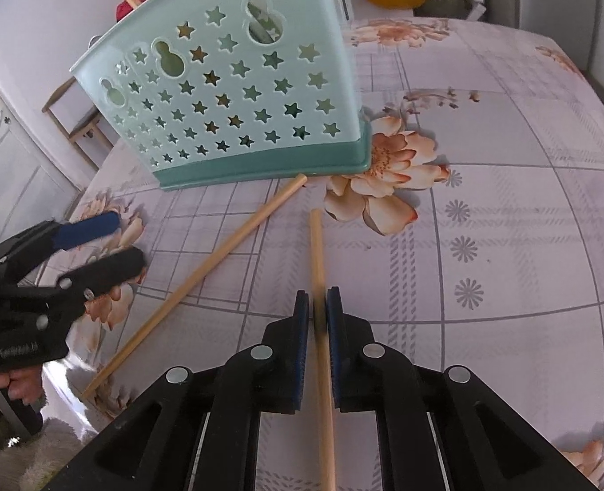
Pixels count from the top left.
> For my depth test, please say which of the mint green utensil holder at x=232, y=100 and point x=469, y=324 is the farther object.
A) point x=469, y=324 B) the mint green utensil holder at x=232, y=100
B
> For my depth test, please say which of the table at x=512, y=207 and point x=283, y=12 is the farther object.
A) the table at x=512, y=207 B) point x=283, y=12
A
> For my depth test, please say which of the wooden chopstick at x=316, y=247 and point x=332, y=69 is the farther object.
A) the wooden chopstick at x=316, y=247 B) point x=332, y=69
A
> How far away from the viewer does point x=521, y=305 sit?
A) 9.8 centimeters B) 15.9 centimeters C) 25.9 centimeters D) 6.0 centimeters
A
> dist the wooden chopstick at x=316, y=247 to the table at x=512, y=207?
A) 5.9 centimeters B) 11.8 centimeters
B
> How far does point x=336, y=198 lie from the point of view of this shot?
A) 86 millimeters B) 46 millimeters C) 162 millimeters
C
